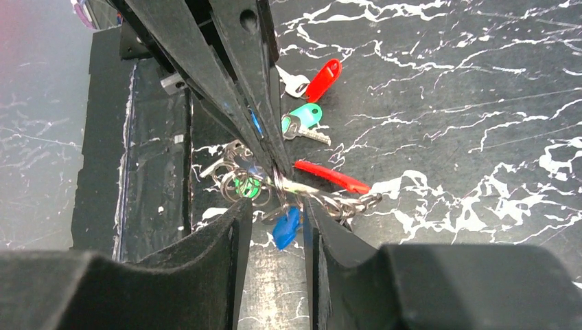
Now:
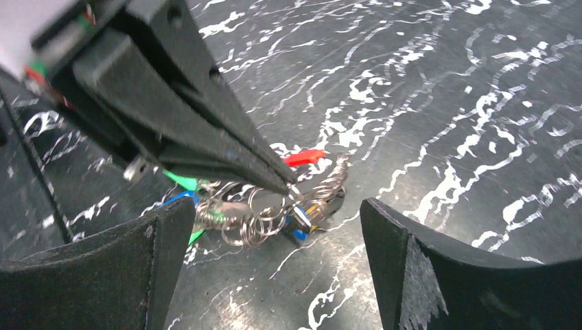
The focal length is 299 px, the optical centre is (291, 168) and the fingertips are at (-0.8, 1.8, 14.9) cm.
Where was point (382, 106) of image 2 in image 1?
[576, 192]
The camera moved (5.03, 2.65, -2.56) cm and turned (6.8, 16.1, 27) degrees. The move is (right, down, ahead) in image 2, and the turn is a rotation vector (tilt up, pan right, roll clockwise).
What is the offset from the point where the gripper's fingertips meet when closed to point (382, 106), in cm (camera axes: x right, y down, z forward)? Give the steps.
Match in image 1: (576, 192)
Lens distortion: small
Corrected for the turn = (576, 192) rotated by (-6.8, -16.1, -27) degrees = (440, 129)
Shift in x = 440 - 382 = 58 px
Pixels from centre = 440 - 291 = 149 px
Depth = (focal length × move right - pixels from centre × move ahead) / shift = (299 × 5.03 - 149 × (-2.56)) / 58 = (1503.97 - (-381.44)) / 58 = 1885.41 / 58 = 32.5 cm
Right of the camera = (x - centre x) × depth / focal length = (382 - 291) × 32.5 / 299 = 9.9 cm
Down from the camera = (y - centre y) × depth / focal length = (106 - 168) × 32.5 / 299 = -6.7 cm
From the fingertips = (right, down, depth) - fingertips = (9.9, -6.7, 32.5) - (-0.8, 1.8, 14.9) = (10.7, -8.5, 17.6) cm
If I closed now, would that point be between the fingertips? no
